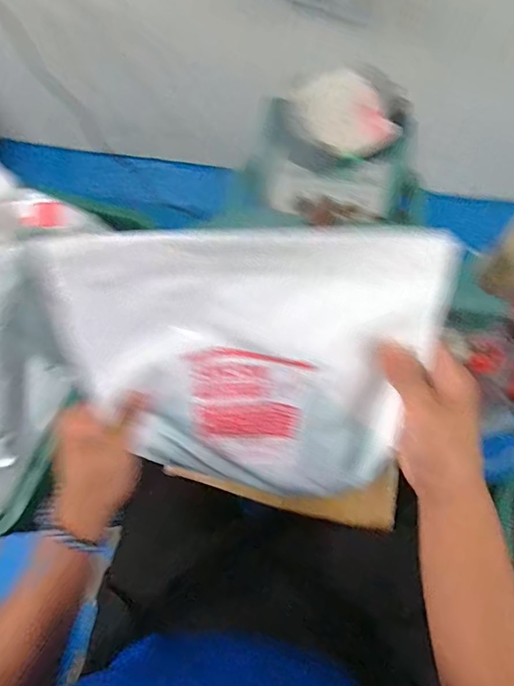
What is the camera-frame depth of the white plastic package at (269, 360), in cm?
32.5
